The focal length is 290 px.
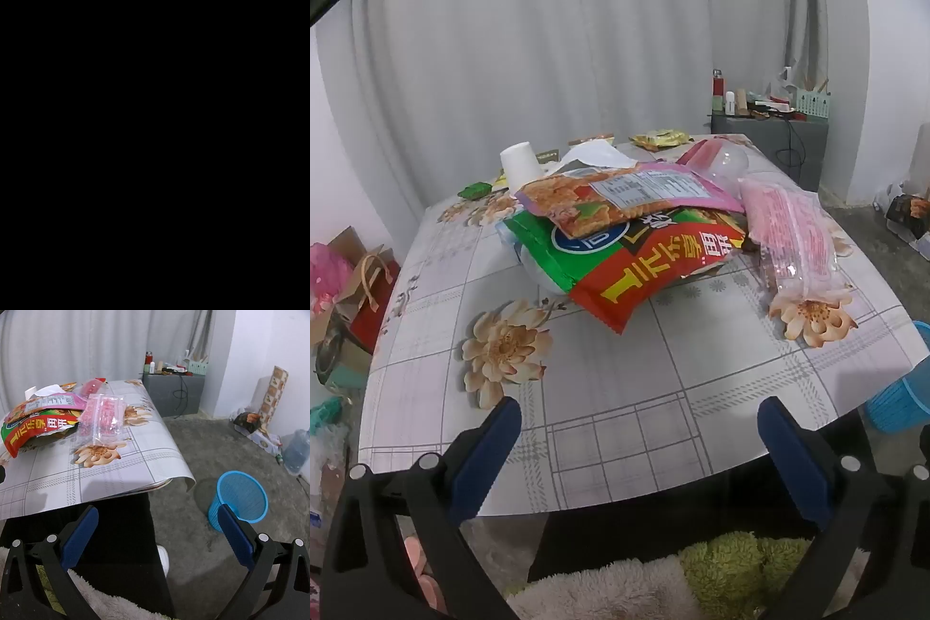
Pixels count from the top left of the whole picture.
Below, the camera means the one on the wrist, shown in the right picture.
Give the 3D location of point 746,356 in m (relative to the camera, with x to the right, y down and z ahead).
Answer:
(0.093, 0.035, 0.201)

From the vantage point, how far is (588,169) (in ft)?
0.925

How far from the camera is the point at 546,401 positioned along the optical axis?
0.206 metres

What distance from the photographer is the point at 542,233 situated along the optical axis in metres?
0.216

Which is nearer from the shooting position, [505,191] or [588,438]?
[588,438]

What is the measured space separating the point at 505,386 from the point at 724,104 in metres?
1.264

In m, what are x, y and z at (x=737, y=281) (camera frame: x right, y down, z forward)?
(0.107, -0.027, 0.252)

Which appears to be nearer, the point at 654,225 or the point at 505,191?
the point at 654,225

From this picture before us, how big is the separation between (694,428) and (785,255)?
0.163 metres

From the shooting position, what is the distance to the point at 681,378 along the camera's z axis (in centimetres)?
20.1

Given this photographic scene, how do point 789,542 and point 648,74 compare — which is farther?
point 648,74

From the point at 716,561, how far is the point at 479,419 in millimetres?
205

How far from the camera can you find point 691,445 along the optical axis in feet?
0.552

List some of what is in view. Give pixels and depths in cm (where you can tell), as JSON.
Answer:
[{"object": "white paper cup", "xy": [519, 163], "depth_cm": 41.3}, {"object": "clear pink wrapper", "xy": [793, 238]}, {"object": "blue mesh bin", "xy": [917, 382]}, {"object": "flowered tablecloth", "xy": [684, 362], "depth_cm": 20.9}, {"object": "pink-edged food pouch", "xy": [627, 196], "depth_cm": 22.0}]

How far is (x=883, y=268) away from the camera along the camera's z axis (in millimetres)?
804

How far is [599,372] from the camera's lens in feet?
0.708

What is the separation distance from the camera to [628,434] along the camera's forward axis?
18.1cm

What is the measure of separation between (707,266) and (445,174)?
1.228m
